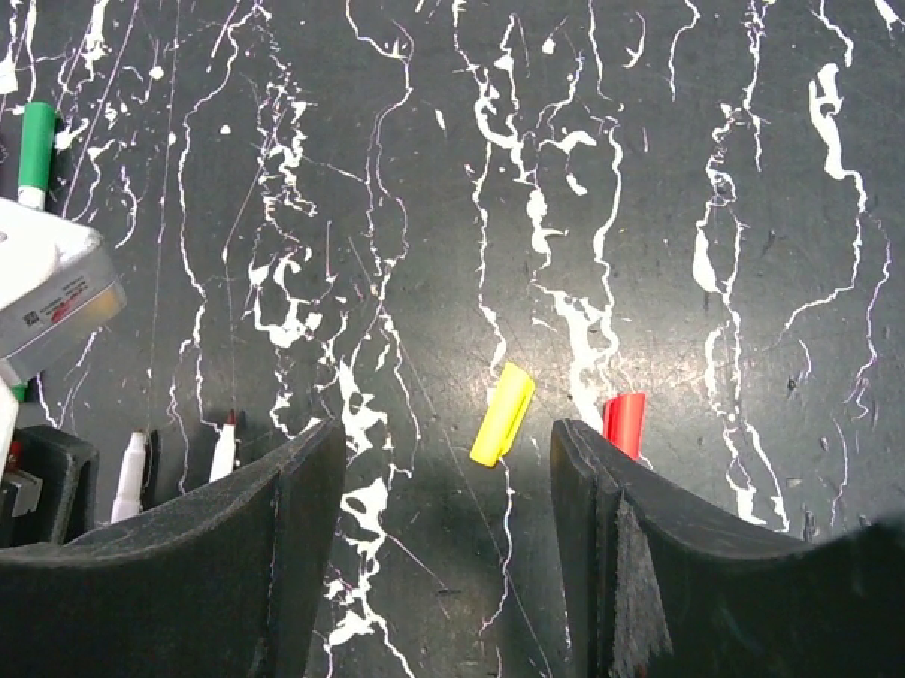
the red cap at 624,409 offset from gripper (L/R) (inches; positive means right): +2.6
the yellow cap at 515,387 lateral offset from jaws (inches; use signs: + is right): +0.9
the green cap at 38,115 offset from gripper (L/R) (inches; positive means right): -7.7
camera range to the green cap at 38,115 (inches): 10.8
the white pen at 127,486 side relative to gripper (left/right): left
lens-to-red cap at 624,409 distance (inches): 9.1
